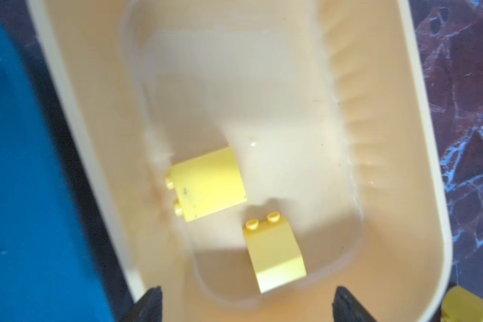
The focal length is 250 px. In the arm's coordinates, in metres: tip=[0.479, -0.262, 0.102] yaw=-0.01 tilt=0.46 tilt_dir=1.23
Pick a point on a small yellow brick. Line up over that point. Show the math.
Small yellow brick: at (205, 182)
Spot straight below the gripper: (225, 232)
Error right in the image ≈ -0.013 m
Error up in the image ≈ 0.039 m
Image right, in the arm's axes = (cos(yaw), sin(yaw)) = (cos(-0.01), sin(-0.01)) = (1.000, -0.010)
Image up, in the arm's axes = (-sin(yaw), cos(yaw)) = (0.010, 1.000)
Move = error right · image right + error up · image up = -0.013 · (1.000, -0.010) + 0.039 · (0.010, 1.000) = (-0.013, 0.039) m
Goal = tip + move = (0.479, -0.262) + (-0.013, 0.039) = (0.466, -0.223) m
Distance to move = √((-0.013)² + 0.039²) = 0.041 m
Lined up before the move (within 0.02 m)? 0.041 ≥ 0.02, so no
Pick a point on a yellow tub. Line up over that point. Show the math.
Yellow tub: at (252, 48)
Spot straight below the gripper: (225, 232)
Error right in the image ≈ 0.020 m
Error up in the image ≈ 0.123 m
Image right, in the arm's axes = (cos(yaw), sin(yaw)) = (cos(-0.01), sin(-0.01)) = (1.000, -0.010)
Image up, in the arm's axes = (-sin(yaw), cos(yaw)) = (0.010, 1.000)
Move = error right · image right + error up · image up = 0.020 · (1.000, -0.010) + 0.123 · (0.010, 1.000) = (0.021, 0.123) m
Goal = tip + move = (0.479, -0.262) + (0.021, 0.123) = (0.500, -0.139) m
Distance to move = √(0.021² + 0.123²) = 0.125 m
Lined up before the move (within 0.02 m)? 0.125 ≥ 0.02, so no
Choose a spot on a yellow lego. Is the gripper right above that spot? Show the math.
Yellow lego: at (469, 316)
Spot straight below the gripper: (225, 232)
Error right in the image ≈ 0.196 m
Error up in the image ≈ -0.069 m
Image right, in the arm's axes = (cos(yaw), sin(yaw)) = (cos(-0.01), sin(-0.01)) = (1.000, -0.010)
Image up, in the arm's axes = (-sin(yaw), cos(yaw)) = (0.010, 1.000)
Move = error right · image right + error up · image up = 0.196 · (1.000, -0.010) + (-0.069) · (0.010, 1.000) = (0.195, -0.071) m
Goal = tip + move = (0.479, -0.262) + (0.195, -0.071) = (0.674, -0.333) m
Distance to move = √(0.195² + (-0.071)²) = 0.208 m
Lined up (within 0.02 m)? 0.208 ≥ 0.02, so no
